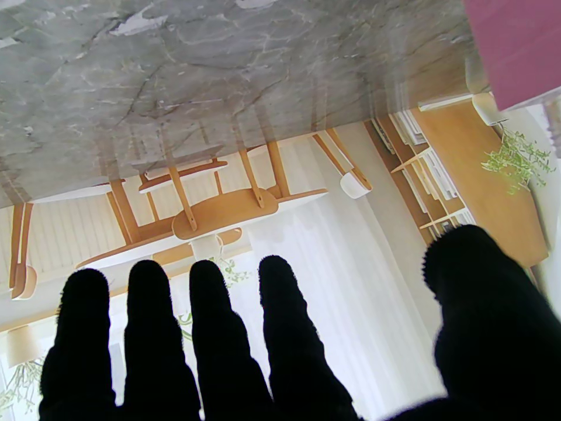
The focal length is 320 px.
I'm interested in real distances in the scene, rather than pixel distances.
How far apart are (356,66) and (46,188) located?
42.2cm

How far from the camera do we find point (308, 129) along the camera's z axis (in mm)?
560

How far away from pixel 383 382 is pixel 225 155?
1.424ft

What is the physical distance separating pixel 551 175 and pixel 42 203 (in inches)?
36.96

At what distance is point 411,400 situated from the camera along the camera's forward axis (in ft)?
1.600

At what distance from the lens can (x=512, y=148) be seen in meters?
0.688

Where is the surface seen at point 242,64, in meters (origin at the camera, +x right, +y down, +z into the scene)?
(-0.030, -0.116, 0.250)

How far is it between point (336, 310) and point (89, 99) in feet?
1.424

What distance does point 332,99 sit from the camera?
16.95 inches

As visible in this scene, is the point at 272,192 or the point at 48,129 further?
the point at 272,192

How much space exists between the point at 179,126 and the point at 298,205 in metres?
0.263

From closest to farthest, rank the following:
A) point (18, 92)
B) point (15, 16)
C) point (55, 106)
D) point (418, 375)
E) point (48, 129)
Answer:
point (15, 16), point (18, 92), point (55, 106), point (48, 129), point (418, 375)

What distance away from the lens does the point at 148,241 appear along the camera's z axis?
1.585 feet

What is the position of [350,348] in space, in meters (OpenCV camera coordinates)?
(0.104, 0.208, 0.492)

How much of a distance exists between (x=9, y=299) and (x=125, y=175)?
0.236 m

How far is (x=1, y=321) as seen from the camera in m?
0.396

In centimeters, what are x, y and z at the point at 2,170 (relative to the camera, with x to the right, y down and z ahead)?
(-28.3, -4.1, 29.6)

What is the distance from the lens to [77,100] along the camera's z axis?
0.219m

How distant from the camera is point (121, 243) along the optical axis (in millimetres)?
476

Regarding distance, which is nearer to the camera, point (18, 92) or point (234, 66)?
point (18, 92)

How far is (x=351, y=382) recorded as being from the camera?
0.478m

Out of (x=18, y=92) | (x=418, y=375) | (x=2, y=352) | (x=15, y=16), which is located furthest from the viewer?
(x=418, y=375)

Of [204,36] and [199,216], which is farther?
[199,216]
